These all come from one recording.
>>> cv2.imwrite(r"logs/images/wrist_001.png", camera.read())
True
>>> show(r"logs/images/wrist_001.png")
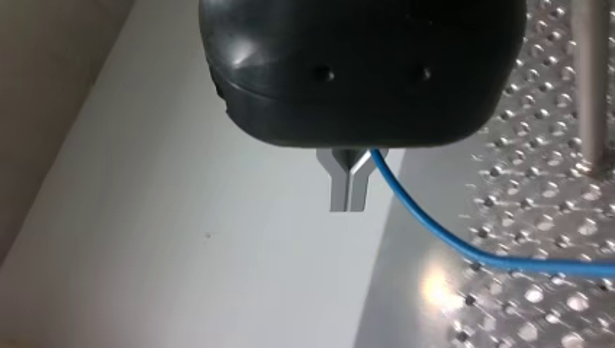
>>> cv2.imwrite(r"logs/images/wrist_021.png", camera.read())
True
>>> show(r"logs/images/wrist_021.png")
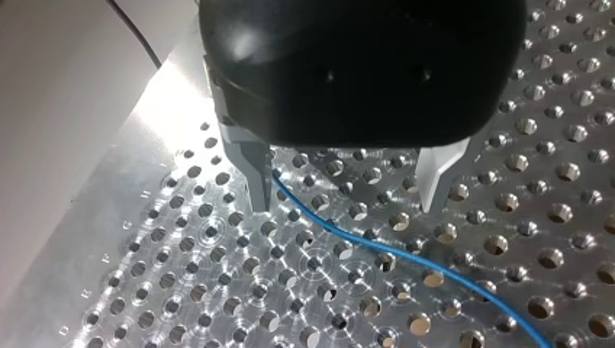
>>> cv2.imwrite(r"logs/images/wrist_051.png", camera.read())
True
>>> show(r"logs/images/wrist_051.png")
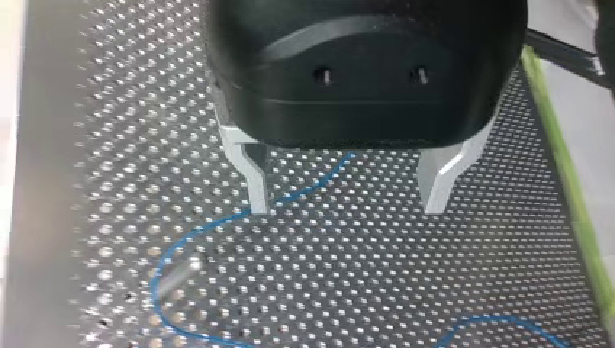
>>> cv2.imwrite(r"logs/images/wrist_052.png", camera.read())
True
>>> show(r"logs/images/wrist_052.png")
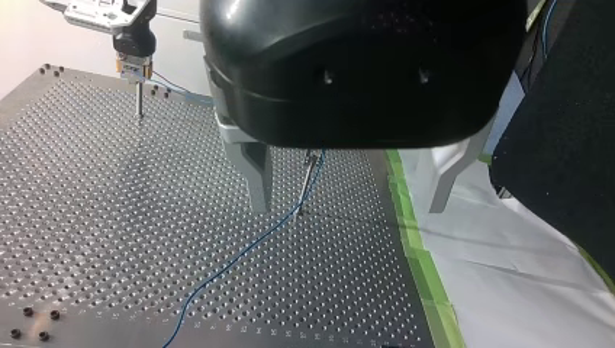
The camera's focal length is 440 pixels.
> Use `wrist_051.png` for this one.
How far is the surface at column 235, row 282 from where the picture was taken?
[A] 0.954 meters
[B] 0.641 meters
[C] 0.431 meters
[C]
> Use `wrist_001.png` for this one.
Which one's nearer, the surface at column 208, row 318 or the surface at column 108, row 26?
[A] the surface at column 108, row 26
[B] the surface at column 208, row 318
[B]
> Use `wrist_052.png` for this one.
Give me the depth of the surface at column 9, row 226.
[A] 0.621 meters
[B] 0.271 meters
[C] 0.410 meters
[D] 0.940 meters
[A]
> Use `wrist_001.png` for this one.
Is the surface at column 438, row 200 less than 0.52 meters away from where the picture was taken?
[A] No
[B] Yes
[B]
